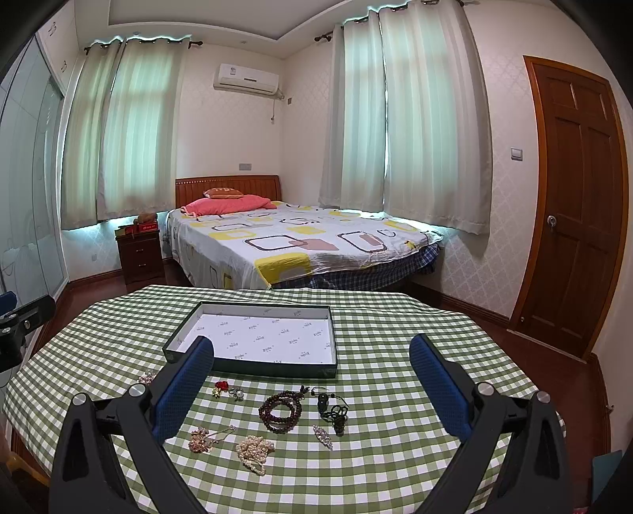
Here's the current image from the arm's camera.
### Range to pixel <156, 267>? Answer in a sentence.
I'd say 2.07 m.

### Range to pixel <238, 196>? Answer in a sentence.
I'd say 2.41 m.

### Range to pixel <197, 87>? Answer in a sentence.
I'd say 2.03 m.

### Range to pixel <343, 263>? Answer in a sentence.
I'd say 1.03 m.

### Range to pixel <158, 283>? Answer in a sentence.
I'd say 1.98 m.

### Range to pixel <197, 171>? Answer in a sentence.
I'd say 2.44 m.

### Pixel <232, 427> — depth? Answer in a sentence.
Pixel <232, 427> sits about 0.29 m away.

